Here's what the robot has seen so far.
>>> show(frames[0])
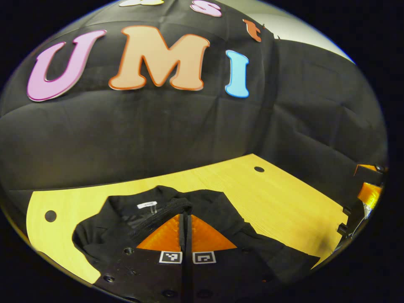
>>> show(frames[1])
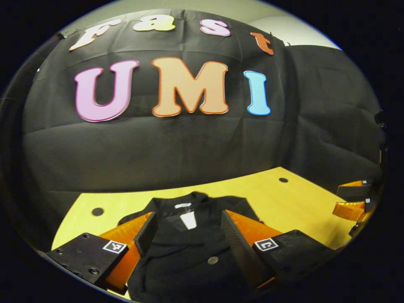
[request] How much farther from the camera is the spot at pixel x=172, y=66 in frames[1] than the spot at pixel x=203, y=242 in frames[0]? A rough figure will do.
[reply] 34 centimetres
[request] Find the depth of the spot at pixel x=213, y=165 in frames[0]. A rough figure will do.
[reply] 60 centimetres
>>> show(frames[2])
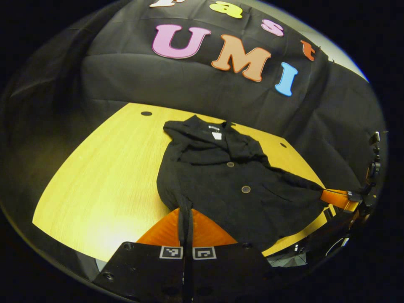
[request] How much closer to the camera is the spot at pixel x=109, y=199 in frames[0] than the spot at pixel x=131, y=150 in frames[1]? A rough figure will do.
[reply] 20 centimetres
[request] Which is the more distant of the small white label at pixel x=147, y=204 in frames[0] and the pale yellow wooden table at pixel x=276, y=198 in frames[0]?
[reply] The pale yellow wooden table
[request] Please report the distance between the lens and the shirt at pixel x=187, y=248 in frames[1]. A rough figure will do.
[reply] 23 centimetres
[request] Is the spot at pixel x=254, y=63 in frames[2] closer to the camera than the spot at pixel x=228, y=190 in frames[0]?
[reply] Nope
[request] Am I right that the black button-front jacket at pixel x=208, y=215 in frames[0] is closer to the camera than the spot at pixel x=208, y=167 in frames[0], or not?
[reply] Yep
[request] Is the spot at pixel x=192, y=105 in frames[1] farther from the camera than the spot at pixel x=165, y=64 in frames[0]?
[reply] Yep
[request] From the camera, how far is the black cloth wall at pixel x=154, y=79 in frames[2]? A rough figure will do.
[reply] 59 centimetres
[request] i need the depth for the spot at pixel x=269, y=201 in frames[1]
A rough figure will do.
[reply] 43 centimetres
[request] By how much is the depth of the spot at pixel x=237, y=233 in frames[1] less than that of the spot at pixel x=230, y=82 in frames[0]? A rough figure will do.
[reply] 39 centimetres
